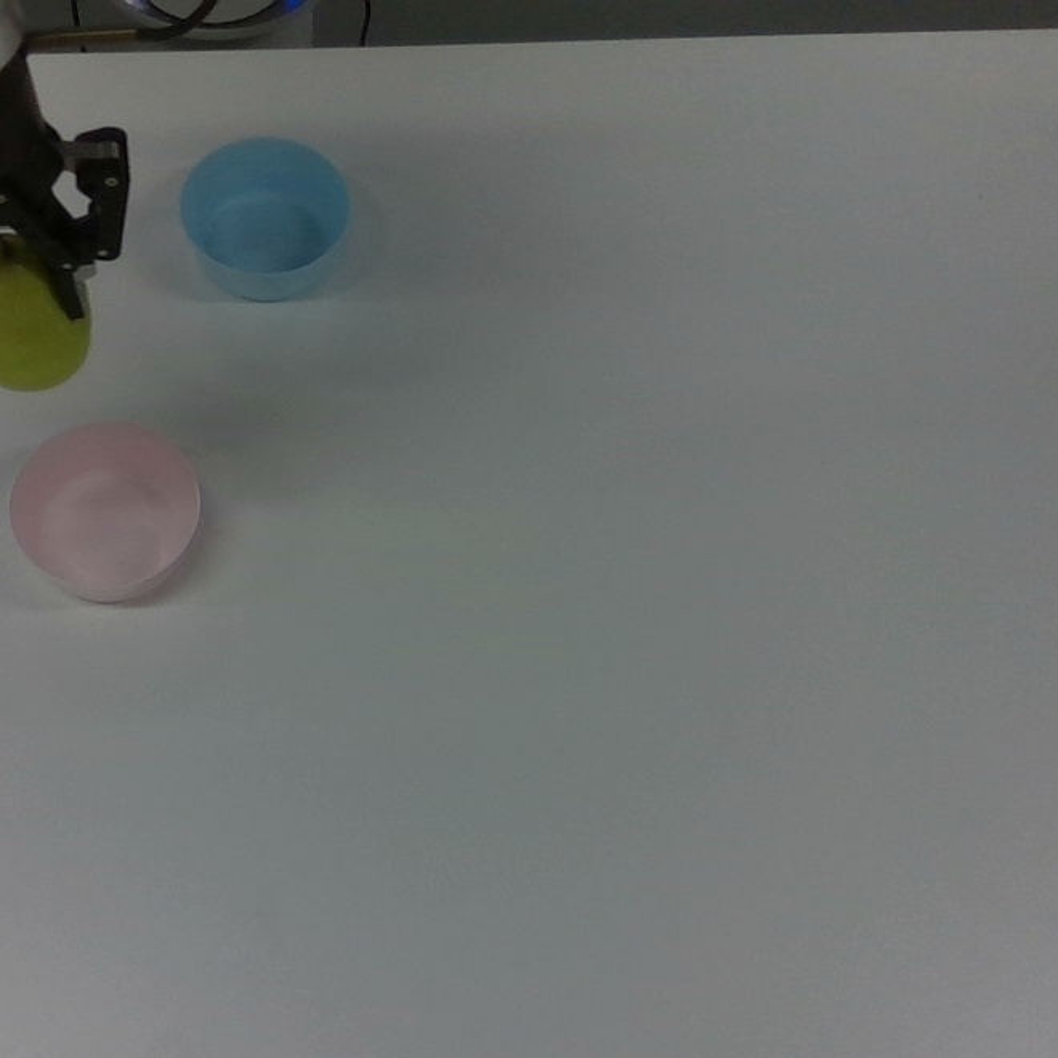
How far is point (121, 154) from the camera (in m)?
0.623
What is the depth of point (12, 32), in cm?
53.3
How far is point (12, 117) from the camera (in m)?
0.568
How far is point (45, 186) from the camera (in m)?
0.621
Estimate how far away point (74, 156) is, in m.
0.617
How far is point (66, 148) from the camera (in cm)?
61.8
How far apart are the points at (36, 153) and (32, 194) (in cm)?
2.6
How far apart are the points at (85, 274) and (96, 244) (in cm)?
3.1
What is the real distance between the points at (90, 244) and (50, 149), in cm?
6.1
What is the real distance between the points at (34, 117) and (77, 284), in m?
0.115
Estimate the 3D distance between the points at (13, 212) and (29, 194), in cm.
1.1
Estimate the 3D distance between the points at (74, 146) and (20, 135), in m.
0.045
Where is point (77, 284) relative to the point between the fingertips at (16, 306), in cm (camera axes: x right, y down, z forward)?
3.4, -0.7, -2.0
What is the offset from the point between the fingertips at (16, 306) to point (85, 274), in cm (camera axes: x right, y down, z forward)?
3.8, -1.1, -2.4
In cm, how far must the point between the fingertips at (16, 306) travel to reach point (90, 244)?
6.9
